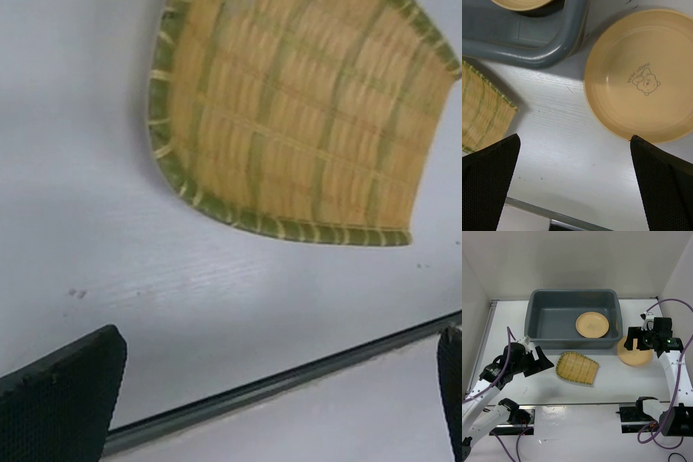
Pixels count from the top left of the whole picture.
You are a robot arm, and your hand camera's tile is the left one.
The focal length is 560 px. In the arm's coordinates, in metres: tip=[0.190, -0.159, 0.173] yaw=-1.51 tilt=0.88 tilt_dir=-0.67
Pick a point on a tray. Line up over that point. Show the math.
Tray: at (293, 94)
Where the gripper would land: (78, 232)
Error right in the picture ≈ 0.125 m
Error up in the picture ≈ 0.067 m
Picture right, in the arm's axes = (cos(yaw), sin(yaw)) = (cos(-1.51), sin(-1.51)) = (0.061, -0.998)
Picture up, in the arm's axes = (-sin(yaw), cos(yaw)) = (0.998, 0.061)
Move = error right * picture right + error up * picture up = 0.125 * (0.061, -0.998) + 0.067 * (0.998, 0.061) = (0.074, -0.121) m
Goal = tip + move = (0.190, -0.159) + (0.074, -0.121) = (0.264, -0.280) m
Distance to move = sqrt(0.074^2 + (-0.121)^2) = 0.142 m
Lined up before moving (within 0.02 m)? 0.142 >= 0.02, so no
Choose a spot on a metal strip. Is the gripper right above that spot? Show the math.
Metal strip: at (342, 365)
Where the gripper would land: (78, 232)
Error right in the picture ≈ 0.177 m
Error up in the picture ≈ -0.122 m
Picture right, in the arm's axes = (cos(yaw), sin(yaw)) = (cos(-1.51), sin(-1.51)) = (0.061, -0.998)
Picture up, in the arm's axes = (-sin(yaw), cos(yaw)) = (0.998, 0.061)
Move = error right * picture right + error up * picture up = 0.177 * (0.061, -0.998) + (-0.122) * (0.998, 0.061) = (-0.111, -0.184) m
Goal = tip + move = (0.190, -0.159) + (-0.111, -0.184) = (0.079, -0.343) m
Distance to move = sqrt((-0.111)^2 + (-0.184)^2) = 0.215 m
Lined up (within 0.02 m)? 0.215 >= 0.02, so no
